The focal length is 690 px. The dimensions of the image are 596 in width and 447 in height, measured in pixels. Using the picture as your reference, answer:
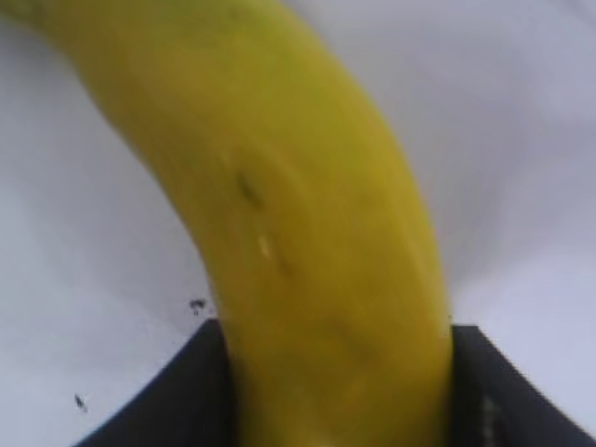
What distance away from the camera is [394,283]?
0.11 m

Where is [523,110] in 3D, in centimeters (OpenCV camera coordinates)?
(4.3, -2.1, 13.0)

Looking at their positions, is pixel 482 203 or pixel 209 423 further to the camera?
pixel 482 203

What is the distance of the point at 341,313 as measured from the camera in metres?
0.11

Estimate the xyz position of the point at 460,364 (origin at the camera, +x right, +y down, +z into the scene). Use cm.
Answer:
(2.5, 2.1, 10.5)

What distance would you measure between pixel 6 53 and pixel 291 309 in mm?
70

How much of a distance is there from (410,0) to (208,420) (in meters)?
0.08

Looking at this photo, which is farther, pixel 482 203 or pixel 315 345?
pixel 482 203

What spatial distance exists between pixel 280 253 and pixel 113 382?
2.09 inches

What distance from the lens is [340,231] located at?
10.9 cm

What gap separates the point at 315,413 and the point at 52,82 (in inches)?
2.96

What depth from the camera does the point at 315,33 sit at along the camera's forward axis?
0.403 feet

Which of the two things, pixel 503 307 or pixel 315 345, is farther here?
pixel 503 307

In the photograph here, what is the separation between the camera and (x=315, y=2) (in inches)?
4.89

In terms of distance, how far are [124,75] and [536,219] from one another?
0.08 m

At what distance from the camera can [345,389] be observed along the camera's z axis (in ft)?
0.35

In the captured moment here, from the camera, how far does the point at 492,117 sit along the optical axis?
0.13 meters

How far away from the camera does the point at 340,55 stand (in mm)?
126

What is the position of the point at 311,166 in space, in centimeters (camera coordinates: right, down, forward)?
(0.2, -0.9, 10.9)

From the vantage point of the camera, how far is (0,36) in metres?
0.13
